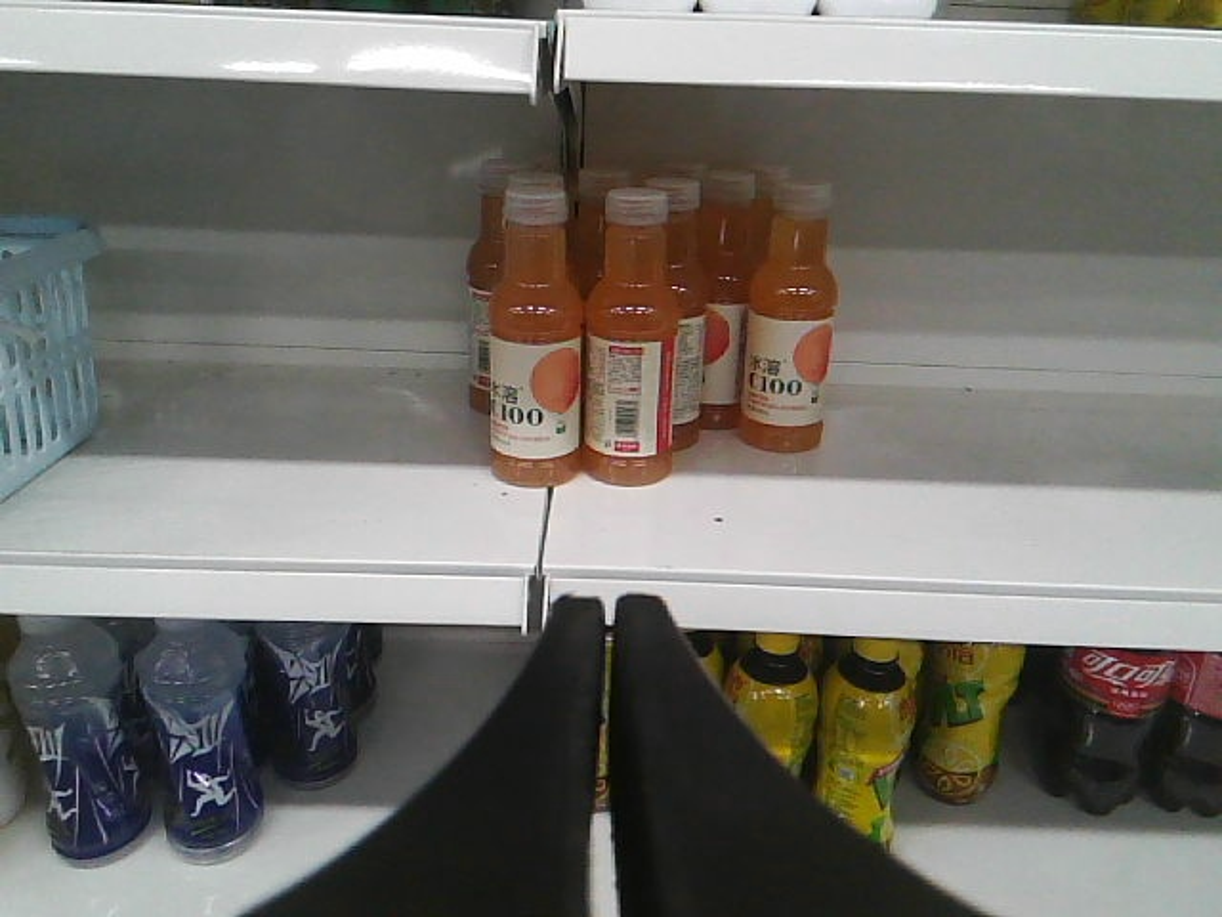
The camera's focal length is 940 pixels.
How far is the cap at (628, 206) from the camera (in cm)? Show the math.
Real span ≈ 3.8 cm
Edge pixels: (606, 206), (667, 206)
Span in the image = 667 - 606 = 61 px
Depth = focal length * real span / span in the image = 940 * 3.8 / 61 = 58.6 cm
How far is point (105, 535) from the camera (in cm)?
56.8
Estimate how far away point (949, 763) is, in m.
0.764
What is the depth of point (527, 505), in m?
0.620
